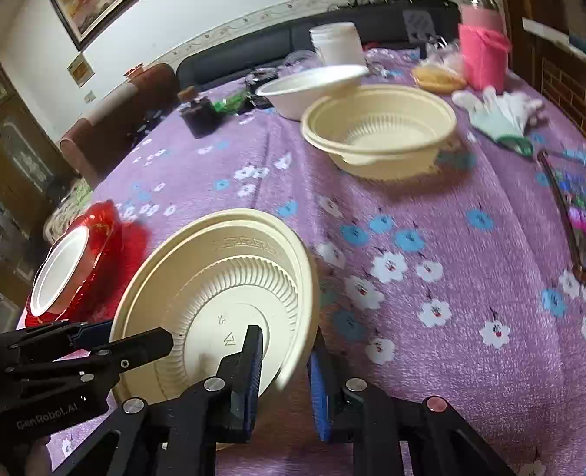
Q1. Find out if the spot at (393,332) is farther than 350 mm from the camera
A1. No

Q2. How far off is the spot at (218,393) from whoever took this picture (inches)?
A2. About 2.7 in

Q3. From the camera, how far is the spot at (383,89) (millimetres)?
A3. About 254 mm

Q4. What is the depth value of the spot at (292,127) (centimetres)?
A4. About 29.8 cm

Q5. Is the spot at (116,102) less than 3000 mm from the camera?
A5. Yes

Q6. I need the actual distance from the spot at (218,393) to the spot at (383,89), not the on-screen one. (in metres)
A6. About 0.310 m

